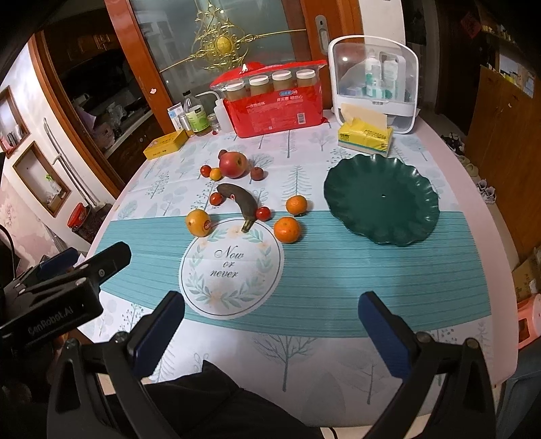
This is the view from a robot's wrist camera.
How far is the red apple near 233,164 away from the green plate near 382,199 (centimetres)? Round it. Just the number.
34
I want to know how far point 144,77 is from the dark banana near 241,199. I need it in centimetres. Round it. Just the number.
79
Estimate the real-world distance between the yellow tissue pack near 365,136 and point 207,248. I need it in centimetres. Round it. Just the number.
45
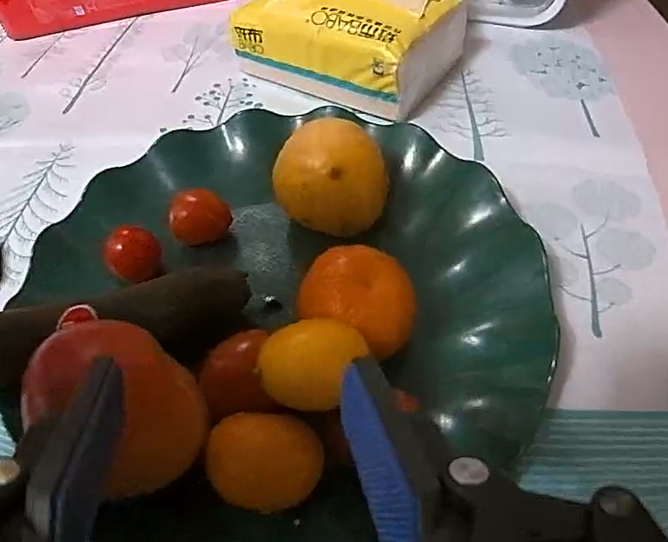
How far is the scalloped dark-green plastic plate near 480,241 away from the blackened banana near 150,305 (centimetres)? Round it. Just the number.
15
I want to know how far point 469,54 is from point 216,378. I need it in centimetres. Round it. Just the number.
30
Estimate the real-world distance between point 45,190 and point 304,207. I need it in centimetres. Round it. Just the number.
19
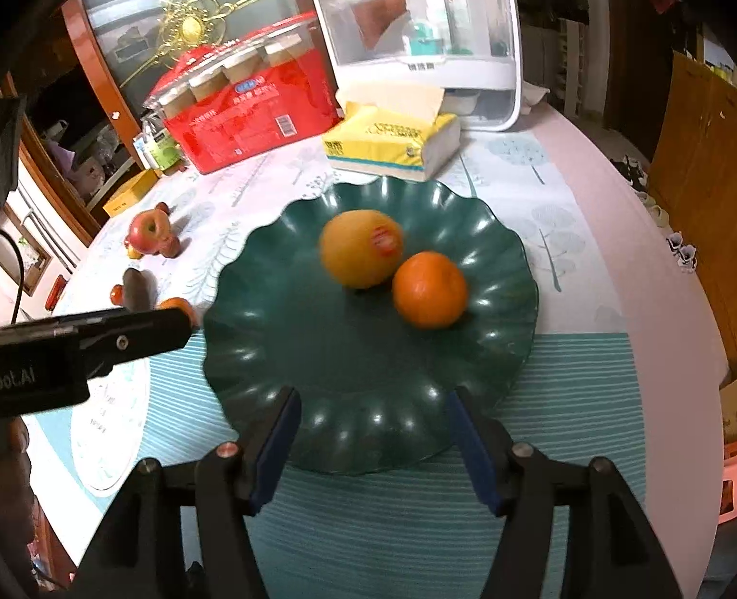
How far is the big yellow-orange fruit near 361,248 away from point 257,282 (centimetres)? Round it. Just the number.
11
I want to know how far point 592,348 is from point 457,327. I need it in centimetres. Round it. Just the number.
10
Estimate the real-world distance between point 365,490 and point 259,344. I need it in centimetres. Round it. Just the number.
13
